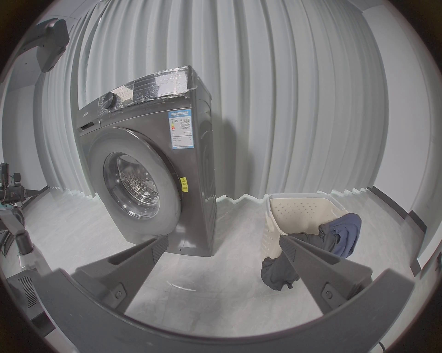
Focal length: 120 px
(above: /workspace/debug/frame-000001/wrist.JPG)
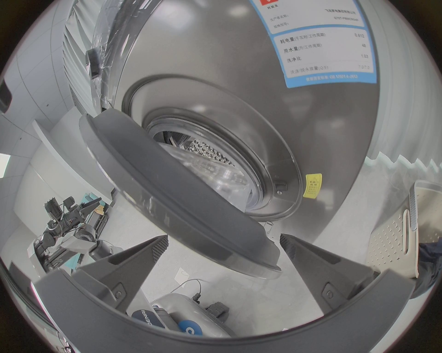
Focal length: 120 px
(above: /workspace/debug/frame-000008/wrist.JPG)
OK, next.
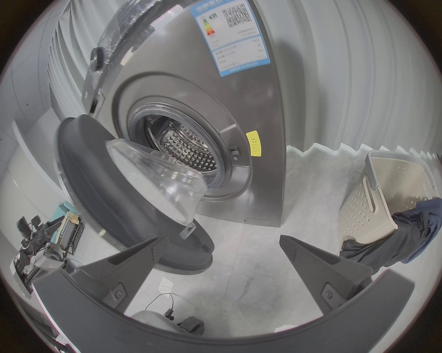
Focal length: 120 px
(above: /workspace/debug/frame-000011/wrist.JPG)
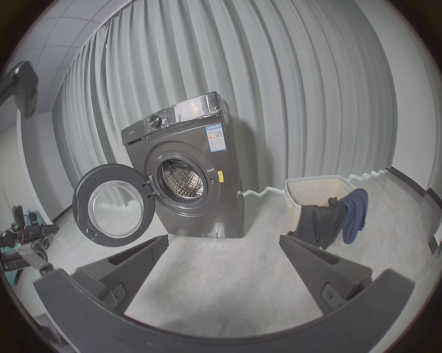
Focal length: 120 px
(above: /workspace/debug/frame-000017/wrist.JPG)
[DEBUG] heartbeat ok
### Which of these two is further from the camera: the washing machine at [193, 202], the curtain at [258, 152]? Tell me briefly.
Farther: the curtain

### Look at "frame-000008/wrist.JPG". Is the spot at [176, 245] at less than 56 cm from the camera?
no

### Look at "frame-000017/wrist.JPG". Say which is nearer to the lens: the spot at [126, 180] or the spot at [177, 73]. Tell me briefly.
It looks like the spot at [126, 180] is nearer.

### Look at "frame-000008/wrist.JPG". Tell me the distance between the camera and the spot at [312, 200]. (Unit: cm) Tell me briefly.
It's 15.3 cm away.

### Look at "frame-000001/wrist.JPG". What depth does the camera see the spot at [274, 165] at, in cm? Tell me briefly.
Maybe 96.9 cm.

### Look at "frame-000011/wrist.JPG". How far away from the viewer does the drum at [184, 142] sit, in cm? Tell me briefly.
Around 65.6 cm.

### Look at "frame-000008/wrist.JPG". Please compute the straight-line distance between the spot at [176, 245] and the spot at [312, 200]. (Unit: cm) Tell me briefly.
About 87.3 cm apart.

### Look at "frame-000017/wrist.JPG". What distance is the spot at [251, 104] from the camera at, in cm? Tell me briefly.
About 84.3 cm.

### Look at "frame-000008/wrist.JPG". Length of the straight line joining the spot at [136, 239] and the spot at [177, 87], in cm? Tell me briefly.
I'd say 143.1 cm.

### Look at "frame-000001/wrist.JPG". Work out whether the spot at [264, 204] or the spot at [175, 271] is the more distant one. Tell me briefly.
It's the spot at [264, 204].

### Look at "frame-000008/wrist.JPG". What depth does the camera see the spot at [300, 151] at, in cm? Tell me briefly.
It's roughly 10.4 cm from the lens.

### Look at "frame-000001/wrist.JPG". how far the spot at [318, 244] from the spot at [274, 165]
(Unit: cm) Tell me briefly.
About 75.9 cm apart.

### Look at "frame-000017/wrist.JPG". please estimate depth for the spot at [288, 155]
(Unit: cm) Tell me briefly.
Somewhere near 103.6 cm.

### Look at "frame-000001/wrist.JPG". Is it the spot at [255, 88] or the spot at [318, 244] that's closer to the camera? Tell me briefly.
It's the spot at [318, 244].

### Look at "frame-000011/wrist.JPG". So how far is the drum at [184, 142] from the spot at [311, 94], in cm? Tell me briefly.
76.0 cm or so.

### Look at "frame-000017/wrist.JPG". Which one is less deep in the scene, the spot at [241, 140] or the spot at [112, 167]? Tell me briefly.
It looks like the spot at [112, 167] is nearer.

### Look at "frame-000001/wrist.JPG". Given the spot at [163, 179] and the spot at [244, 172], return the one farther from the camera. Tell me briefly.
The spot at [244, 172], I'd say.

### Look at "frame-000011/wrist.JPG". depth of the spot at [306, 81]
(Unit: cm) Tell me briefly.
It's 41.1 cm away.

